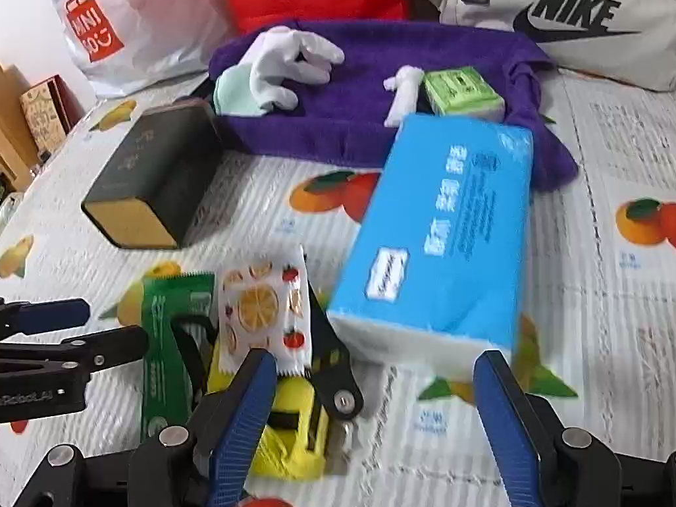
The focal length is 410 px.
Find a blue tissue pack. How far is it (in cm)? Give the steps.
Position in the image: (440, 234)
Endpoints: (362, 220), (524, 262)
Span in pixels = √((524 - 362)² + (262 - 220)²) = 167 px
Real span ≈ 8.5 cm
Depth = focal length · real span / span in pixels = 410 · 8.5 / 167 = 20.9 cm
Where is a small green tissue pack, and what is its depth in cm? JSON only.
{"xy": [463, 89], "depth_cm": 32.0}
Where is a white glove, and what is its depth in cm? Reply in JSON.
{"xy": [282, 70], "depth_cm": 35.3}
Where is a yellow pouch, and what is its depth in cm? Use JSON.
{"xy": [295, 432], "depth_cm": 18.7}
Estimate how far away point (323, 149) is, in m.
0.320
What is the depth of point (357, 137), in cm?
30.1
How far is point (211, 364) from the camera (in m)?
0.212
